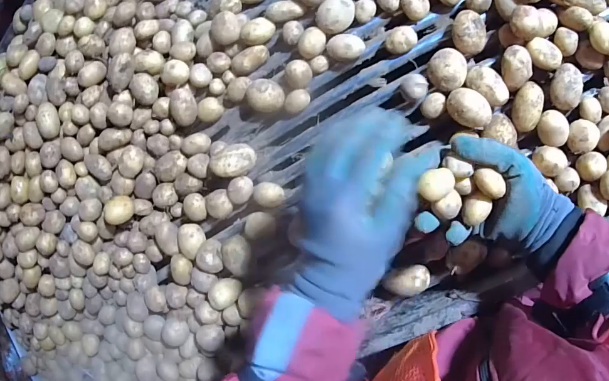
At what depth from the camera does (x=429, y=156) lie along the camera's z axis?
335 millimetres

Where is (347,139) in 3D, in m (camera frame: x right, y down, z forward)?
(0.034, -0.041, 0.306)

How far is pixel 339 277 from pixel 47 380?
95.6cm

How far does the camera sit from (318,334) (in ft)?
0.96

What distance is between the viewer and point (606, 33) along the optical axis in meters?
0.33

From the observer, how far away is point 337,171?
30.3cm

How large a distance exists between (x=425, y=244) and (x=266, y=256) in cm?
22.6

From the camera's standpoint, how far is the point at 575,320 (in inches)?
11.42

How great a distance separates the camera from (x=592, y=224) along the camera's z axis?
28.0 cm

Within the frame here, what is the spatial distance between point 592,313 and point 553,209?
107 millimetres

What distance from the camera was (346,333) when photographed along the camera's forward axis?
0.30m

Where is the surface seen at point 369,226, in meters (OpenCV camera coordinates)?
(0.051, 0.027, 0.298)

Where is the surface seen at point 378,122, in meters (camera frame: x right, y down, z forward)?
(0.061, -0.057, 0.313)

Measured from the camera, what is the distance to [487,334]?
0.35 meters

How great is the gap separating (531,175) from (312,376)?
262 millimetres

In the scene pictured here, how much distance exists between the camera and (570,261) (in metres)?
0.28
